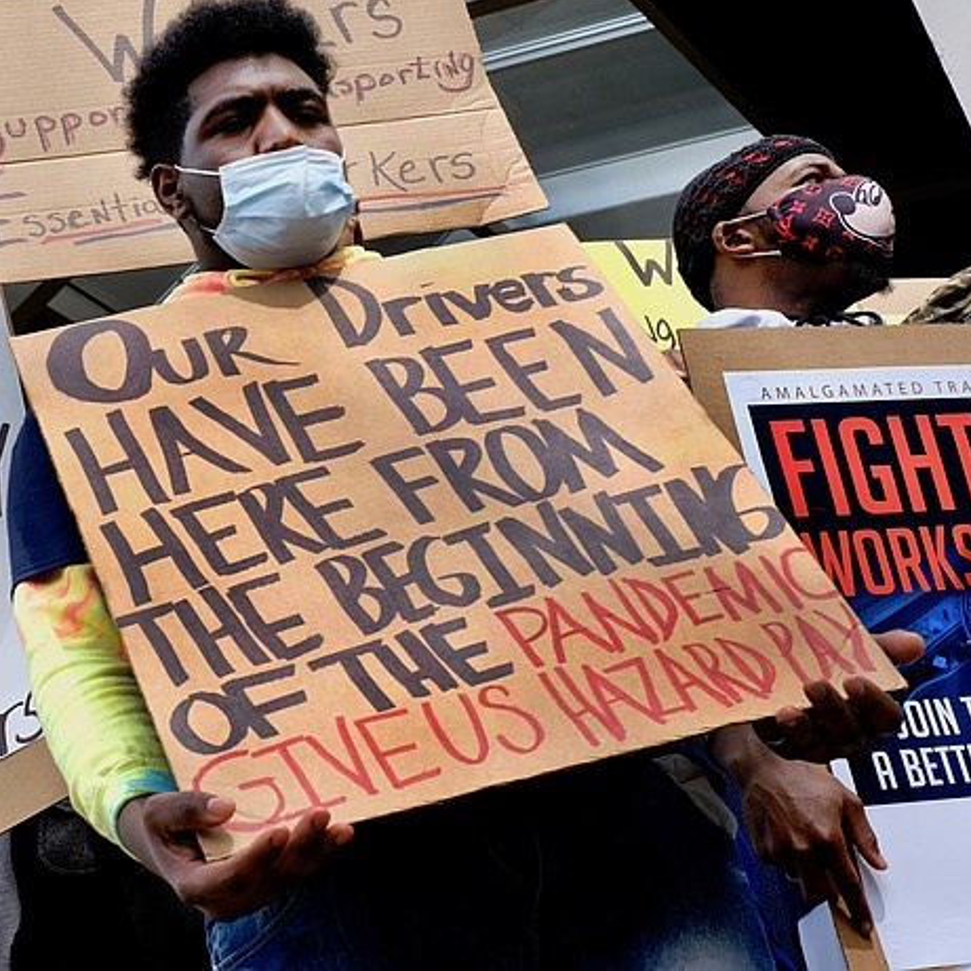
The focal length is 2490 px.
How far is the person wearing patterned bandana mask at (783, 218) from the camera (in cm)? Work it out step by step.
Endpoints: (671, 230), (896, 230)
Actual size ≈ 27.1 cm
Apparent size = 896 − 671 = 225 px
Depth = focal length × actual size ÷ apparent size = 2490 × 27.1 ÷ 225 = 299.9 cm
